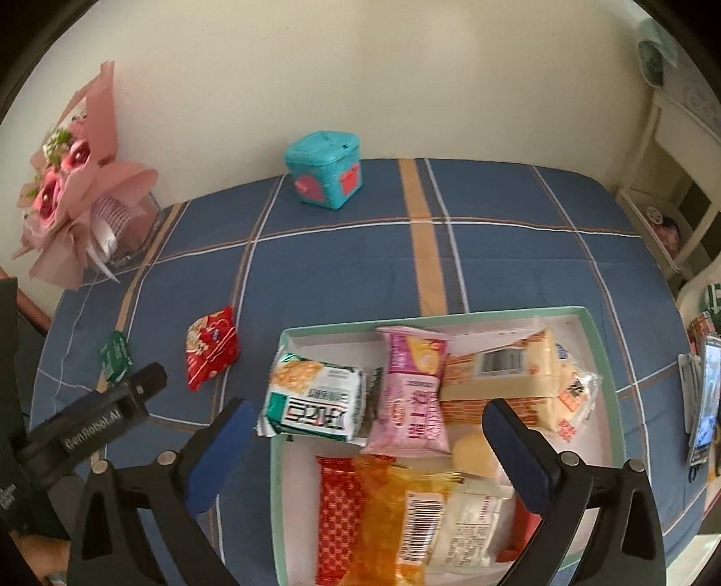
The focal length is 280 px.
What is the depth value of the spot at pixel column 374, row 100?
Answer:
Depth: 12.2 inches.
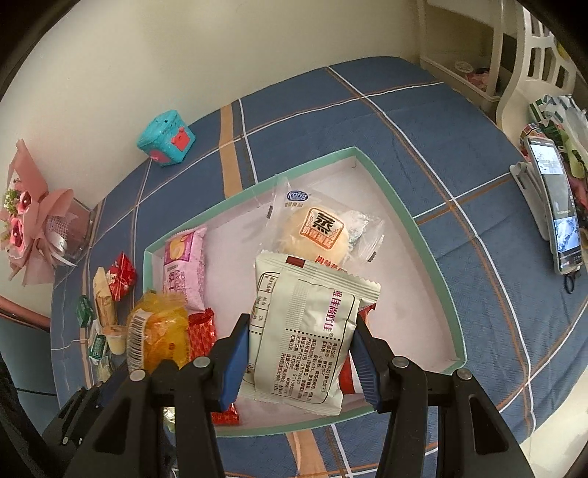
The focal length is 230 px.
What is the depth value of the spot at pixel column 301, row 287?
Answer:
Depth: 4.4 inches.
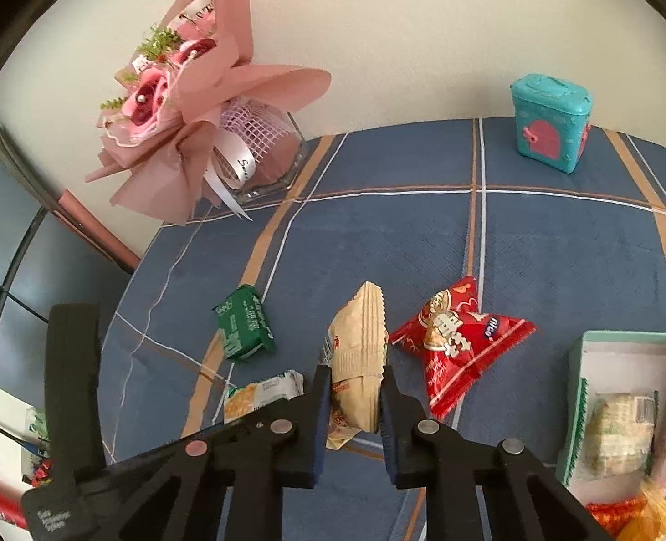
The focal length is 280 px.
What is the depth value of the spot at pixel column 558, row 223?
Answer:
Depth: 6.9 inches.
